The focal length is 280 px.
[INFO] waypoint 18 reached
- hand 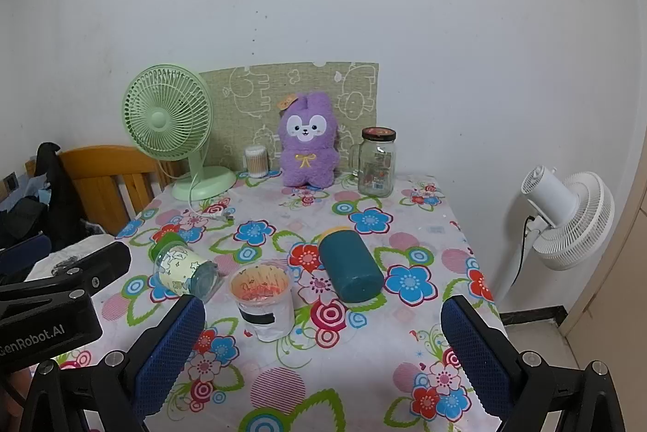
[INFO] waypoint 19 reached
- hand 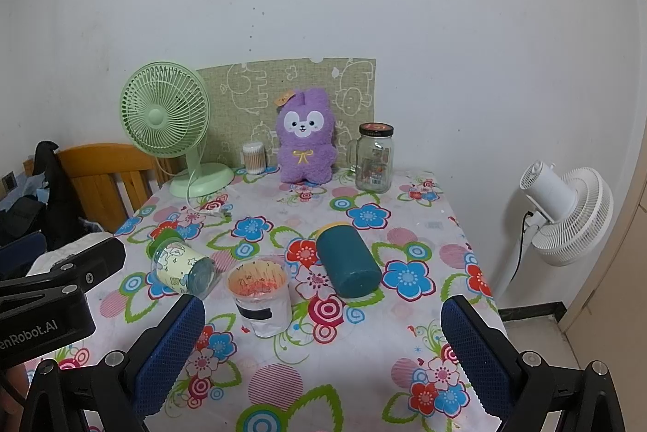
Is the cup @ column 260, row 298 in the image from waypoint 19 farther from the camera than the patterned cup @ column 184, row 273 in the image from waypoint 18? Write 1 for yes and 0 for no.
0
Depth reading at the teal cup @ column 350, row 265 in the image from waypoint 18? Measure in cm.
35.8
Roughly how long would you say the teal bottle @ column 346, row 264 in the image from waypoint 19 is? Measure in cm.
10.8
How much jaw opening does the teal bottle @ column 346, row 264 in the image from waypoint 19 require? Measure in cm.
6.5
